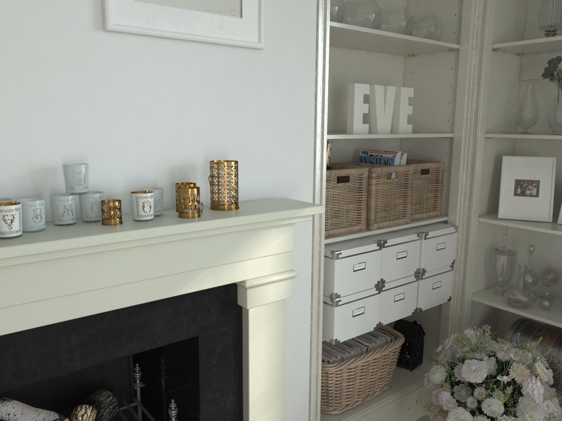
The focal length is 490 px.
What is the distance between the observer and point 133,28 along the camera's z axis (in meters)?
1.27

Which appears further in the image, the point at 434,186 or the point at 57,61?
the point at 434,186

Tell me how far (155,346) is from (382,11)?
5.43ft

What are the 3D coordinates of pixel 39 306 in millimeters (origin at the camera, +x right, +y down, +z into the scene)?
(-542, 215, 1091)

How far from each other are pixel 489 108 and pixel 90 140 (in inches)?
74.0

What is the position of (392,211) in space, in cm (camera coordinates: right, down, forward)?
(50, 1, 216)

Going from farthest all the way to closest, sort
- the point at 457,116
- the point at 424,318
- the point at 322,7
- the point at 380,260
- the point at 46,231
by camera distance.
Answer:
the point at 424,318 → the point at 457,116 → the point at 380,260 → the point at 322,7 → the point at 46,231

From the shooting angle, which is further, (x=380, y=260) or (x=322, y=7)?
(x=380, y=260)

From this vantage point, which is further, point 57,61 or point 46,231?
point 57,61

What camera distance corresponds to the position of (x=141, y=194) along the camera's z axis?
1212 millimetres

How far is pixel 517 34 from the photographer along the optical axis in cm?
241

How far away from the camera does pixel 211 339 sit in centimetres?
145

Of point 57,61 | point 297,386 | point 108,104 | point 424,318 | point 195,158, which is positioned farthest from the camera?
point 424,318

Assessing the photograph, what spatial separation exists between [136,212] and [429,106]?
1.74 metres

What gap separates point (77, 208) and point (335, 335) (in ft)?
3.60

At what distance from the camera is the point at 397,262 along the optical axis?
2.11 meters

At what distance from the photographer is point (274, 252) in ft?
4.84

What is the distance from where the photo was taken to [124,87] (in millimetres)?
1299

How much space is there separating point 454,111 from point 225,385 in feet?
5.46

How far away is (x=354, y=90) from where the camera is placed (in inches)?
79.3

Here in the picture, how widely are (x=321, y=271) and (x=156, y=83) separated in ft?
3.01

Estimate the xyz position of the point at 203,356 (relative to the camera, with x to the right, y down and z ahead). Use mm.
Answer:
(-230, 432, 1439)

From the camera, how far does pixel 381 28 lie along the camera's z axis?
83.1 inches
